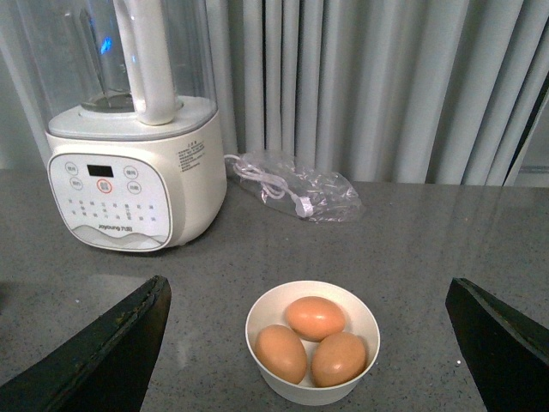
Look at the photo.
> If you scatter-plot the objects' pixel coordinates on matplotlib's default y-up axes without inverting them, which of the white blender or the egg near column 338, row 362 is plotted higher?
the egg
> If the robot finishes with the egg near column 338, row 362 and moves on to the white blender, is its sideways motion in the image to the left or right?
left
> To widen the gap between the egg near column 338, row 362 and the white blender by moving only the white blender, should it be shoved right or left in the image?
left
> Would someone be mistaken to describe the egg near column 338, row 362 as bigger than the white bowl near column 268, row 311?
yes
